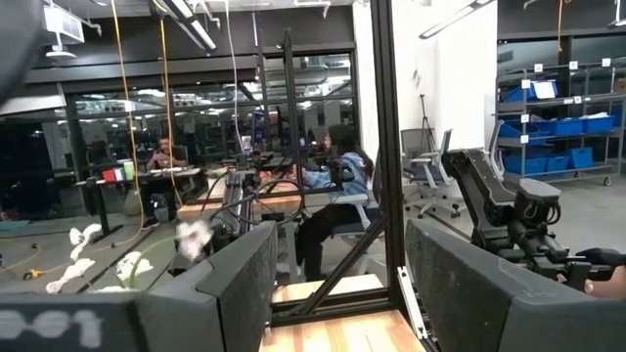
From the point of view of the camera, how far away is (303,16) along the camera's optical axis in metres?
4.357

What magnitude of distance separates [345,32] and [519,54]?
2644 millimetres

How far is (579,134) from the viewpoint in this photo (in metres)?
4.586

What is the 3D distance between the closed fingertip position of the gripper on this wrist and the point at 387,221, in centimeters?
63.1

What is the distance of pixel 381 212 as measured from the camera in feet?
2.368

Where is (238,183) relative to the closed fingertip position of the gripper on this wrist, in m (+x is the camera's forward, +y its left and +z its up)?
(0.637, 0.191, 0.009)

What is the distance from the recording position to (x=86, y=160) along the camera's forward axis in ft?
14.611

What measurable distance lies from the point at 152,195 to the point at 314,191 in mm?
3159

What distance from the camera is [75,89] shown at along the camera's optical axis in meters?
4.333

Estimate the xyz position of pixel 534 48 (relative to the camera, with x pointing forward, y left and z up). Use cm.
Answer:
(467.5, -327.8, 195.0)

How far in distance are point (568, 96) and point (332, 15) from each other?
12.028ft

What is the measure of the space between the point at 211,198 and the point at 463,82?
11.892 feet

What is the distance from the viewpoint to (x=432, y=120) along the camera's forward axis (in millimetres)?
4379

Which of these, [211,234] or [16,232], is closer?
[211,234]

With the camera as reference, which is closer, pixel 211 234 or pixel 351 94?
pixel 211 234

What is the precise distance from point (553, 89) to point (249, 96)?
4313mm

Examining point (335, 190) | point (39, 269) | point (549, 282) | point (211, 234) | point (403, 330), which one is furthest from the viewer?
point (39, 269)

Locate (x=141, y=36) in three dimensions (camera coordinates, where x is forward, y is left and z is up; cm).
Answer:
(428.5, 237.2, 194.5)

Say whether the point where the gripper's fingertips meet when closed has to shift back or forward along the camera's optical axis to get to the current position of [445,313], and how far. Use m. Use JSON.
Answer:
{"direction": "back", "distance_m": 0.030}

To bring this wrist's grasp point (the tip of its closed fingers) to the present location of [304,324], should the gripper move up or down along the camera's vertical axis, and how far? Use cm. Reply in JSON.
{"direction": "down", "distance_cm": 31.4}

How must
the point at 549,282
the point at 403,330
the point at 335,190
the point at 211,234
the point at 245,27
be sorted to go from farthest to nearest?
the point at 245,27 > the point at 335,190 > the point at 403,330 > the point at 211,234 > the point at 549,282

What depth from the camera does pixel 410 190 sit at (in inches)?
162.24

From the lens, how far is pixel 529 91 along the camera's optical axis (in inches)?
175.73

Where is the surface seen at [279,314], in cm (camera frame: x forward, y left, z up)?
(74.3, 8.4, -31.9)

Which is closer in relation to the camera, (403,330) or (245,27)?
(403,330)

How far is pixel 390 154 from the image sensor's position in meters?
0.695

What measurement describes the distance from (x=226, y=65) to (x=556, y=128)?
189.53 inches
